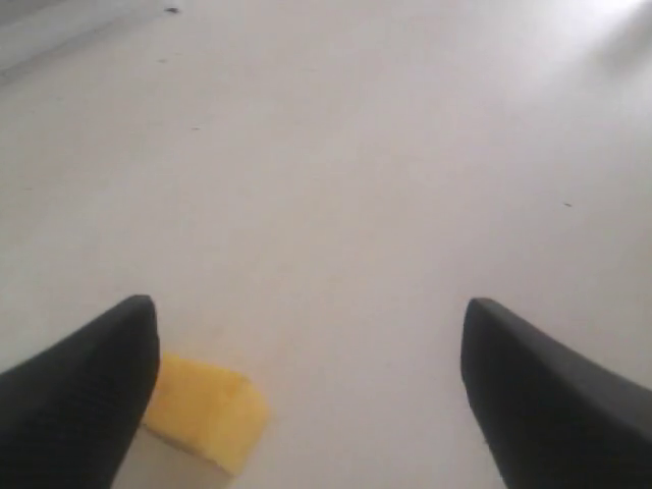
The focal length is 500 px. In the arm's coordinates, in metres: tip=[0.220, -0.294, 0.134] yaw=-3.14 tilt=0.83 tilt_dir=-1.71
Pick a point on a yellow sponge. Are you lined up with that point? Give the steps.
Yellow sponge: at (207, 408)
Spot straight below the gripper: (279, 416)
Offset right in the picture: about -0.034 m
Offset up in the picture: about 0.001 m
Picture right, in the arm's axes = (cos(yaw), sin(yaw)) = (cos(-3.14), sin(-3.14)) = (-1.000, -0.002)
Picture up, in the arm's axes = (-sin(yaw), cos(yaw)) = (0.002, -1.000)
Move = offset right * picture right + offset up * picture up = -0.034 * (-1.000, -0.002) + 0.001 * (0.002, -1.000) = (0.034, -0.001) m
New position = tip + move = (0.220, -0.294) + (0.034, -0.001) = (0.254, -0.295) m
Distance to move = sqrt(0.034^2 + (-0.001)^2) = 0.034 m
Lined up (within 0.02 m)? 0.034 >= 0.02, so no
